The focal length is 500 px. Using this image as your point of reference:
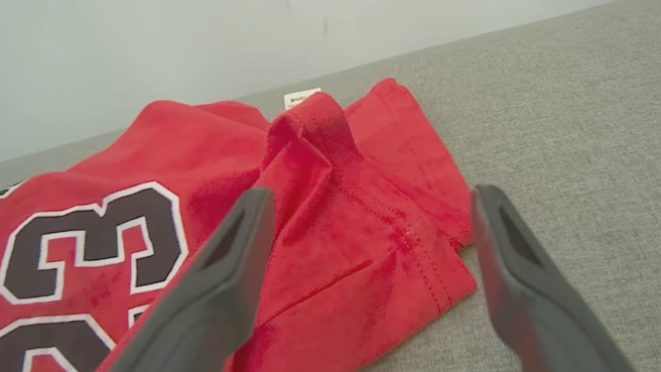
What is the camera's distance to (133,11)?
0.607 meters

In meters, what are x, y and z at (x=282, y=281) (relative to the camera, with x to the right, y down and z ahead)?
(-0.017, 0.035, 0.184)

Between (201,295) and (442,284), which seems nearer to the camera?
(201,295)

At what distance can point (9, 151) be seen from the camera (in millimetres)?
751

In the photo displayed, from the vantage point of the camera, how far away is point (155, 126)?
0.255 m

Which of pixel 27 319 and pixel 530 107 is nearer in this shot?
pixel 27 319

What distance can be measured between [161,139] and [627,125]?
0.229m

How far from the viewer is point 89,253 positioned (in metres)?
0.218

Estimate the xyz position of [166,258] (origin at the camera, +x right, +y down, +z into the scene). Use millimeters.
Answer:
(-64, 29, 205)

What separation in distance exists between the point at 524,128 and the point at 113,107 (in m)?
0.581

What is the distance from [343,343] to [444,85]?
21.2 cm

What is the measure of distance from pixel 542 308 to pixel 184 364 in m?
0.054

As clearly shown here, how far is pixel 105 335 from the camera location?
0.664 feet

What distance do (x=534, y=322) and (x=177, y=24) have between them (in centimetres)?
61.4

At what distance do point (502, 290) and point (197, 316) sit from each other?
0.050 metres

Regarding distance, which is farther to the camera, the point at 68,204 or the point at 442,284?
the point at 68,204

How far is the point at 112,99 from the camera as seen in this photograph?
2.225 ft

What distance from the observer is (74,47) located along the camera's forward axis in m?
0.644

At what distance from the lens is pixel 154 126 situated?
0.256 meters

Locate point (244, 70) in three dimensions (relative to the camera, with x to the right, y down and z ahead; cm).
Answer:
(-10.4, -14.4, 62.7)

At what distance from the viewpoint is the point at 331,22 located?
0.577m

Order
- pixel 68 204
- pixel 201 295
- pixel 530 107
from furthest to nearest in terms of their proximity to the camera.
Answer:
pixel 530 107 → pixel 68 204 → pixel 201 295

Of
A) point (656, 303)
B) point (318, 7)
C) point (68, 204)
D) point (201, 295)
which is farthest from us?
point (318, 7)
